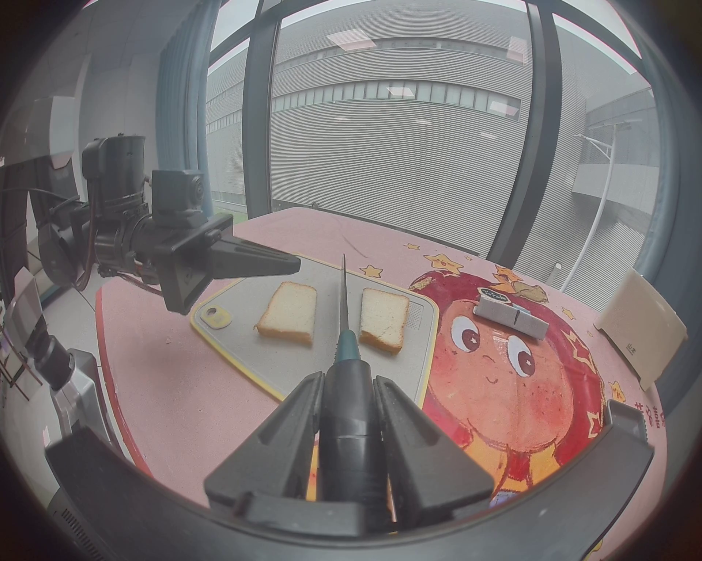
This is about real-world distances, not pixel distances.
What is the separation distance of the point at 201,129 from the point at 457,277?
2.02 metres

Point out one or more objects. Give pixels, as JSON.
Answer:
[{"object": "knife", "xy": [342, 293]}]

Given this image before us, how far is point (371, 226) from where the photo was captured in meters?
0.50

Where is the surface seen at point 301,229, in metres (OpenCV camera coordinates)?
(-0.116, -0.117, 0.433)

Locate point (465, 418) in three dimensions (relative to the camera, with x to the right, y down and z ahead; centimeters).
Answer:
(9.9, 11.9, 12.7)

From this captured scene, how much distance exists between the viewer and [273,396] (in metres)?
0.13

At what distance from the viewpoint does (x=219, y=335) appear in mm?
168

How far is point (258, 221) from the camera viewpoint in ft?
1.51

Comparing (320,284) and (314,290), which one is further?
(320,284)

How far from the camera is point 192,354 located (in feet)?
0.48

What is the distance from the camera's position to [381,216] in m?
0.94

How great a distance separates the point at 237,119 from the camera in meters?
1.03

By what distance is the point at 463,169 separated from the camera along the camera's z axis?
0.65 meters

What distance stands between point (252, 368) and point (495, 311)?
29.7cm

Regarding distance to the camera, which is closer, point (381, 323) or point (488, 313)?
point (381, 323)

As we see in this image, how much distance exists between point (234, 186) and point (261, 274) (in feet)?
5.64

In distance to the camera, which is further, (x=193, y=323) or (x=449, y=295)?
(x=449, y=295)

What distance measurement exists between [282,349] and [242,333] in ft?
0.16
